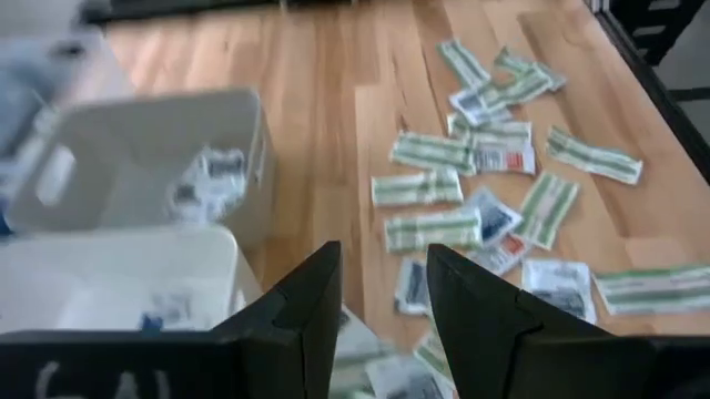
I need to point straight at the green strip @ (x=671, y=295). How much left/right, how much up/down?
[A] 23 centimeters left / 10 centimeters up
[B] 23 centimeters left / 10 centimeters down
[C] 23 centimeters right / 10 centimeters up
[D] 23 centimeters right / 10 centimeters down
D
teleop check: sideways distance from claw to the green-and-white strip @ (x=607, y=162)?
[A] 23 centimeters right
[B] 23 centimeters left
A
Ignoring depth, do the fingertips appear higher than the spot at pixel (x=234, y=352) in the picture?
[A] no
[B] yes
B
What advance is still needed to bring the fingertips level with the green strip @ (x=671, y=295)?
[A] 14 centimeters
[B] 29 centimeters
A
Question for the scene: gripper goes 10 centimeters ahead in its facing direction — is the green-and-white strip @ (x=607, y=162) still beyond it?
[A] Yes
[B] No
A
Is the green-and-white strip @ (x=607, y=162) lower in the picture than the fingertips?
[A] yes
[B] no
B
